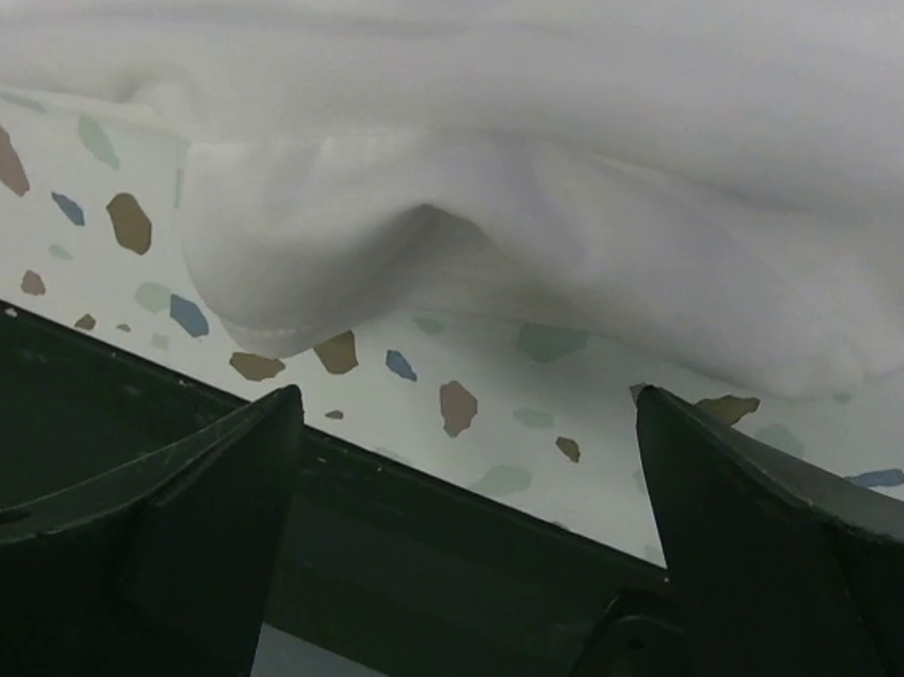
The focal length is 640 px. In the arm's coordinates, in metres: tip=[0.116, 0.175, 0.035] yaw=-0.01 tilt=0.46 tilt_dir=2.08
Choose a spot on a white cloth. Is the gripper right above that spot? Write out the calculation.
White cloth: pixel (689, 143)
Going straight down, the gripper lands at: (495, 338)
Gap right in the image ≈ 0.043 m
Gap up in the image ≈ 0.056 m
Image right, in the arm's axes = (cos(yaw), sin(yaw)) = (cos(-0.01), sin(-0.01)) = (1.000, -0.010)
Image up, in the arm's axes = (-sin(yaw), cos(yaw)) = (0.010, 1.000)
Move = gap right × image right + gap up × image up = 0.043 × (1.000, -0.010) + 0.056 × (0.010, 1.000) = (0.044, 0.056) m
New position = tip + move = (0.116, 0.175) + (0.044, 0.056) = (0.160, 0.231) m
Distance to move = √(0.044² + 0.056²) = 0.071 m
Lined up (within 0.02 m)? 0.071 ≥ 0.02, so no
